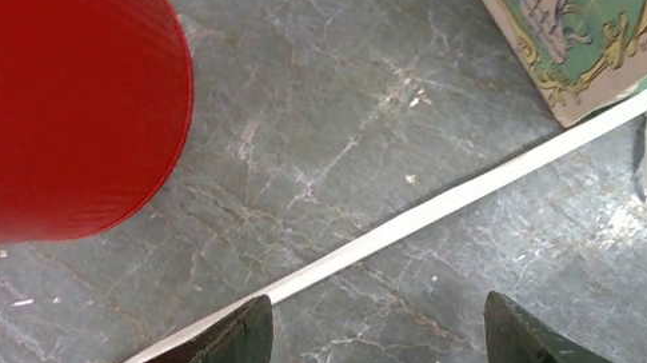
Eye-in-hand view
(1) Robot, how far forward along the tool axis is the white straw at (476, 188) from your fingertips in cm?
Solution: 4.0
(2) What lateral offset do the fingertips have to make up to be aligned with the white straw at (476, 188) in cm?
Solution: right 3.2
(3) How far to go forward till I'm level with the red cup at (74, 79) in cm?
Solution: 2.6
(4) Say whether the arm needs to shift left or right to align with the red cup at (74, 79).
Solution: left
